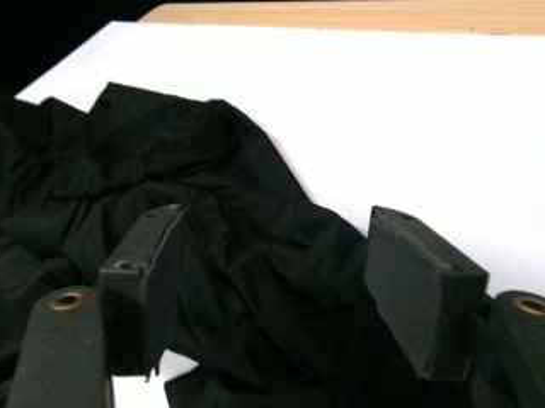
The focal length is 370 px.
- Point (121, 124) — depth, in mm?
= 334
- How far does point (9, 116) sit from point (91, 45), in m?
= 0.283
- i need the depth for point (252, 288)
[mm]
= 206
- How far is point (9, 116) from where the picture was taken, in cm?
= 31.3
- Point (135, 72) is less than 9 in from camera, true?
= nope
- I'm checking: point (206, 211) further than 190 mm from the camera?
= yep
